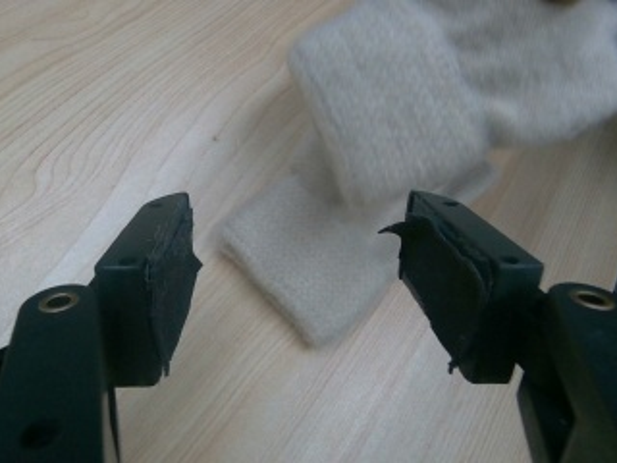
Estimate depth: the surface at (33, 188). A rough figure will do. 19 centimeters.
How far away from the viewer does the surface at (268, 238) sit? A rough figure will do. 20 centimeters.
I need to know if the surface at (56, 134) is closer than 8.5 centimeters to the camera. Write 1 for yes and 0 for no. 0
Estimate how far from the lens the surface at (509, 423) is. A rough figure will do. 21 centimeters.
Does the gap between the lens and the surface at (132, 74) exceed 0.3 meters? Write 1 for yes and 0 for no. 0
